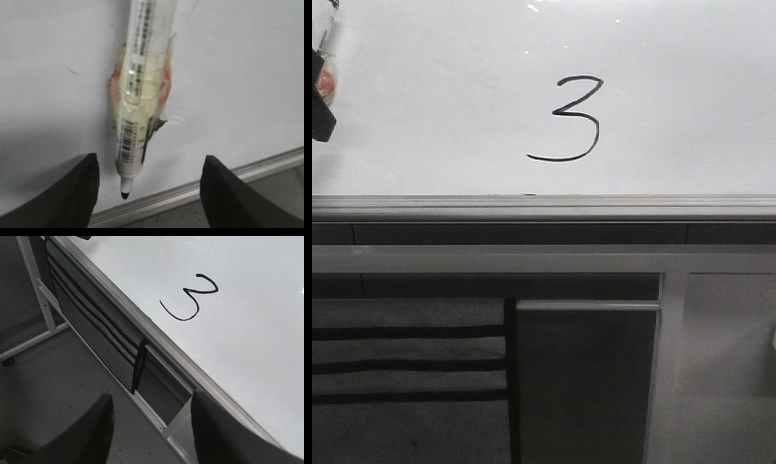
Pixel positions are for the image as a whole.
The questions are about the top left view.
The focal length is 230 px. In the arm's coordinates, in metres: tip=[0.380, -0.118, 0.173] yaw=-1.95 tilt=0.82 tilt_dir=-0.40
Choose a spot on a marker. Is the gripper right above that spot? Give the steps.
Marker: pixel (138, 94)
Going straight down, the gripper lands at: (147, 184)
Error right in the picture: about -0.007 m
Error up in the picture: about 0.023 m
Picture right, in the arm's axes = (cos(yaw), sin(yaw)) = (cos(-1.95), sin(-1.95)) = (-0.370, -0.929)
Picture up, in the arm's axes = (-sin(yaw), cos(yaw)) = (0.929, -0.370)
Move = error right * picture right + error up * picture up = -0.007 * (-0.370, -0.929) + 0.023 * (0.929, -0.370) = (0.024, -0.002) m
Goal = tip + move = (0.380, -0.118) + (0.024, -0.002) = (0.404, -0.120) m
Distance to move = sqrt(0.024^2 + (-0.002)^2) = 0.024 m
Lined up (within 0.02 m)? 0.024 >= 0.02, so no
